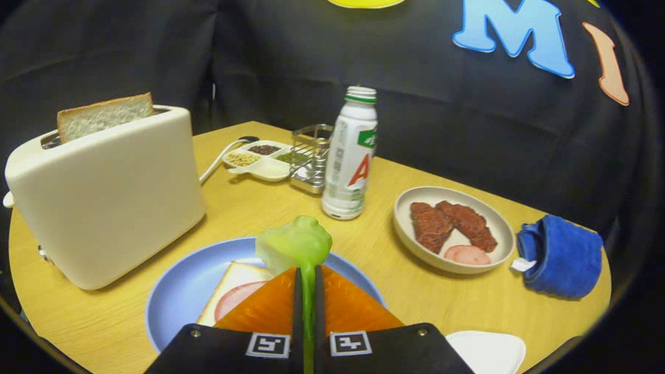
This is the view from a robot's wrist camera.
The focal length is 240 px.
Input: If the gripper traveled in a straight line from the camera to each object, which trip would be longer, the cream toaster @ 112,195 or the white bottle @ 349,154?
(a) the cream toaster
(b) the white bottle
Output: b
Input: To narrow the gap between the white bottle @ 349,154 and the cream toaster @ 112,195 by nudging only the cream toaster @ 112,195, which side of the cream toaster @ 112,195 do you touch, left or right, in the camera's view?
(a) left
(b) right
Output: a
